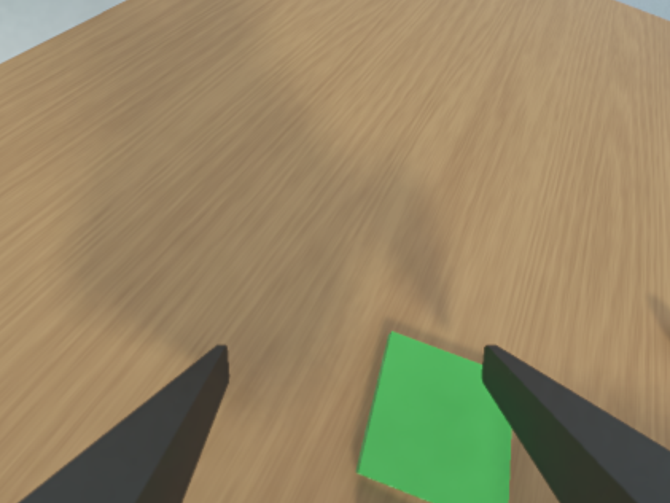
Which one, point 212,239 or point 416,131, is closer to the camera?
point 212,239

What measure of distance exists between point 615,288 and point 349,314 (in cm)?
12.4

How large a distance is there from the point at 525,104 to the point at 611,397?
0.17m

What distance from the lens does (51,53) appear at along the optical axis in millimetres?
184

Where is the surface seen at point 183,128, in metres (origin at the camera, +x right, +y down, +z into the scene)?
(-0.075, -0.061, 0.174)

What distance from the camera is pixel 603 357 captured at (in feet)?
0.49

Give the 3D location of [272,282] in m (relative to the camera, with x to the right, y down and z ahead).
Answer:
(-0.025, 0.012, 0.142)

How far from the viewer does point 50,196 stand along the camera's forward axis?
0.472 ft

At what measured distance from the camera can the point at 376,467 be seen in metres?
0.11

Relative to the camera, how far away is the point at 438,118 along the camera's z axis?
20.8cm

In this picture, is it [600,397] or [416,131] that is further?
[416,131]

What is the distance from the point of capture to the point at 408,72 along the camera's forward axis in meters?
0.23

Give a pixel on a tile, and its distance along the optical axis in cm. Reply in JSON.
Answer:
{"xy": [438, 432], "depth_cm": 12.2}

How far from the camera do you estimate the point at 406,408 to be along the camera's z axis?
4.87 inches

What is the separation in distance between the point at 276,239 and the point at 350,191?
4.4 centimetres

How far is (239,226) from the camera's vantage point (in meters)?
0.15

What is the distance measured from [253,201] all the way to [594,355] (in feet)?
0.50

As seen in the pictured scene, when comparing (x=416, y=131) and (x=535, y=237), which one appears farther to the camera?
(x=416, y=131)
